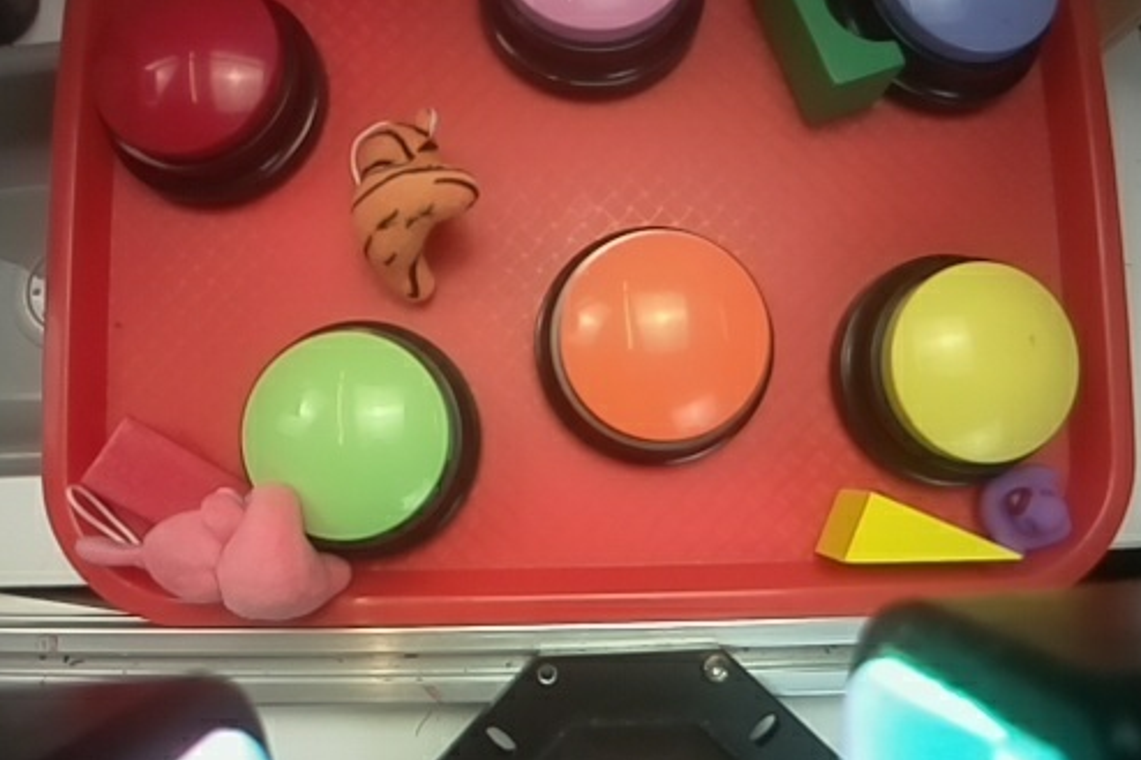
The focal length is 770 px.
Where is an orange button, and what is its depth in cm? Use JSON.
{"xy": [654, 338], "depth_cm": 25.7}
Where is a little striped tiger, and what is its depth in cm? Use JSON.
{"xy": [412, 199], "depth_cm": 24.6}
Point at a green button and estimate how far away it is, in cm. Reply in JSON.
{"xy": [354, 433], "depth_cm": 25.5}
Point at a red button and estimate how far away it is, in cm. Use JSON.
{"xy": [206, 75], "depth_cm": 25.8}
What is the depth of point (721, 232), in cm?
29.3
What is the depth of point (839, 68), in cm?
26.5
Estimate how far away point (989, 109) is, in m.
0.30
